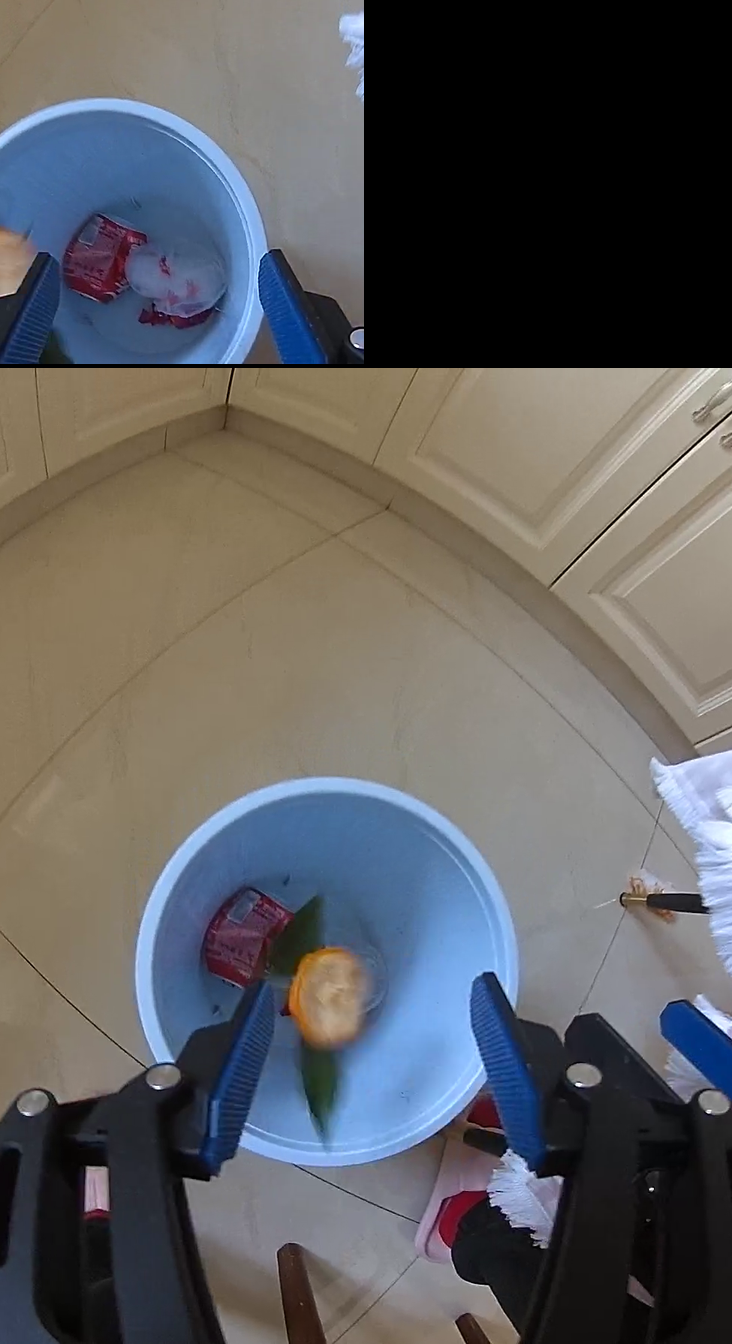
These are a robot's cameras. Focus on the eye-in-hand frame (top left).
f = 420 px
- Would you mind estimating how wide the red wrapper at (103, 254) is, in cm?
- Somewhere near 7.5 cm.
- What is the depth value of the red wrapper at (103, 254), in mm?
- 482 mm, roughly.
